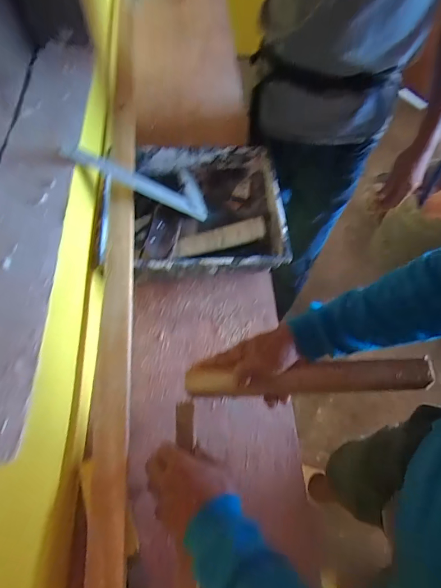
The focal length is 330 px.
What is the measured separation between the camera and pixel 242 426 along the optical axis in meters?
0.495

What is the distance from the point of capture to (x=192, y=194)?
24.73 inches

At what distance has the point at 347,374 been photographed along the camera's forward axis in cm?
41.5

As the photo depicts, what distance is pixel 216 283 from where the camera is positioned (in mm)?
599

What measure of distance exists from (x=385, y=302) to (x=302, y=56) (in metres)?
0.428

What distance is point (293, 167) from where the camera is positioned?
739mm

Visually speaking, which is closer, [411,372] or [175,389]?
[411,372]

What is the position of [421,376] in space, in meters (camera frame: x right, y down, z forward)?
(0.234, 0.096, 0.391)

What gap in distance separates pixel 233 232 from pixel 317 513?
43.0 cm

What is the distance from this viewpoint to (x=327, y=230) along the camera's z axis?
2.750ft

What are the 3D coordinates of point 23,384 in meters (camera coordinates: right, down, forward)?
(-0.202, 0.093, 0.343)

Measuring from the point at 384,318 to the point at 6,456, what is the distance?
0.410 metres

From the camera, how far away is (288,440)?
1.594 feet

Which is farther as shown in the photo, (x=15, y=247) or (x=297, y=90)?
(x=297, y=90)

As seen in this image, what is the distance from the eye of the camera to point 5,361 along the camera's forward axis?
0.354m

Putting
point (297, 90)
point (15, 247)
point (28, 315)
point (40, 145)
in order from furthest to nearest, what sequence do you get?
point (297, 90) → point (40, 145) → point (15, 247) → point (28, 315)

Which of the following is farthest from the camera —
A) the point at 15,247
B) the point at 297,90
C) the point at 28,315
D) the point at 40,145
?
the point at 297,90

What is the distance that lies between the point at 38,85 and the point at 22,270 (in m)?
0.352

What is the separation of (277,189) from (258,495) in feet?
1.638

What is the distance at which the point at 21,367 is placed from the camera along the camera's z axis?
35.2cm

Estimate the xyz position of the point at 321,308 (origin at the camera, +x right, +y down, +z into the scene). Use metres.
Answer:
(0.126, 0.019, 0.420)

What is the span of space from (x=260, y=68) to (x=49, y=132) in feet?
1.341

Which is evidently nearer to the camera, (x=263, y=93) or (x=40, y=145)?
(x=40, y=145)
